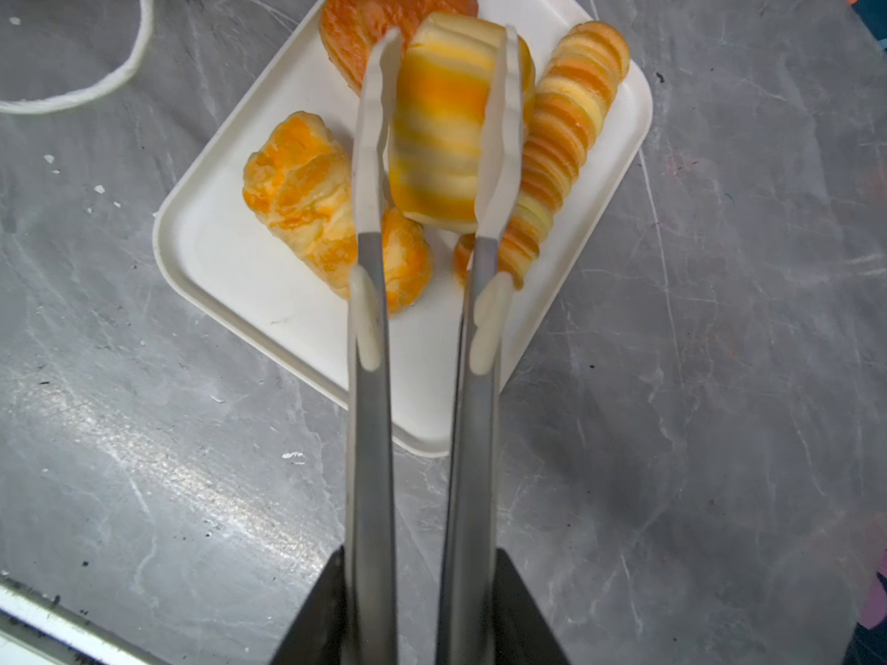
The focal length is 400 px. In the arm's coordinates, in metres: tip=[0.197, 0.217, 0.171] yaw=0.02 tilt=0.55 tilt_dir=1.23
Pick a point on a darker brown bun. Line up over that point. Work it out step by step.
Darker brown bun: pixel (350, 24)
Going straight down, the gripper lands at: (411, 570)
Gap right in the image ~ -0.008 m
Gap up in the image ~ 0.224 m
Image right, in the arm's axes = (cos(yaw), sin(yaw)) = (cos(0.02), sin(0.02)) = (1.000, 0.020)
Image up, in the arm's axes = (-sin(yaw), cos(yaw)) = (-0.020, 1.000)
Move = gap right * image right + gap up * image up = -0.008 * (1.000, 0.020) + 0.224 * (-0.020, 1.000) = (-0.012, 0.224) m
Goal = tip + move = (0.197, 0.217) + (-0.012, 0.224) = (0.185, 0.441) m
Distance to move = sqrt((-0.012)**2 + 0.224**2) = 0.224 m
Lined up before moving (within 0.02 m)? 0.224 >= 0.02, so no
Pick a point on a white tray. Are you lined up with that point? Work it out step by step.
White tray: pixel (238, 267)
Going straight down, the gripper lands at: (411, 570)
Gap right in the image ~ -0.070 m
Gap up in the image ~ 0.098 m
Image right, in the arm's axes = (cos(yaw), sin(yaw)) = (cos(0.02), sin(0.02)) = (1.000, 0.020)
Image up, in the arm's axes = (-sin(yaw), cos(yaw)) = (-0.020, 1.000)
Move = gap right * image right + gap up * image up = -0.070 * (1.000, 0.020) + 0.098 * (-0.020, 1.000) = (-0.072, 0.097) m
Goal = tip + move = (0.197, 0.217) + (-0.072, 0.097) = (0.125, 0.314) m
Distance to move = sqrt((-0.072)**2 + 0.097**2) = 0.121 m
Lined up (within 0.02 m)? 0.121 >= 0.02, so no
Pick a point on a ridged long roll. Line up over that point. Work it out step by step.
Ridged long roll: pixel (561, 149)
Going straight down, the gripper lands at: (411, 570)
Gap right in the image ~ 0.125 m
Gap up in the image ~ 0.171 m
Image right, in the arm's axes = (cos(yaw), sin(yaw)) = (cos(0.02), sin(0.02)) = (1.000, 0.020)
Image up, in the arm's axes = (-sin(yaw), cos(yaw)) = (-0.020, 1.000)
Move = gap right * image right + gap up * image up = 0.125 * (1.000, 0.020) + 0.171 * (-0.020, 1.000) = (0.122, 0.174) m
Goal = tip + move = (0.197, 0.217) + (0.122, 0.174) = (0.319, 0.391) m
Distance to move = sqrt(0.122**2 + 0.174**2) = 0.213 m
Lined up before moving (within 0.02 m)? 0.213 >= 0.02, so no
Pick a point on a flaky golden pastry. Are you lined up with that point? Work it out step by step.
Flaky golden pastry: pixel (313, 198)
Going straight down, the gripper lands at: (411, 570)
Gap right in the image ~ -0.027 m
Gap up in the image ~ 0.123 m
Image right, in the arm's axes = (cos(yaw), sin(yaw)) = (cos(0.02), sin(0.02)) = (1.000, 0.020)
Image up, in the arm's axes = (-sin(yaw), cos(yaw)) = (-0.020, 1.000)
Move = gap right * image right + gap up * image up = -0.027 * (1.000, 0.020) + 0.123 * (-0.020, 1.000) = (-0.029, 0.122) m
Goal = tip + move = (0.197, 0.217) + (-0.029, 0.122) = (0.168, 0.339) m
Distance to move = sqrt((-0.029)**2 + 0.122**2) = 0.125 m
Lined up (within 0.02 m)? 0.125 >= 0.02, so no
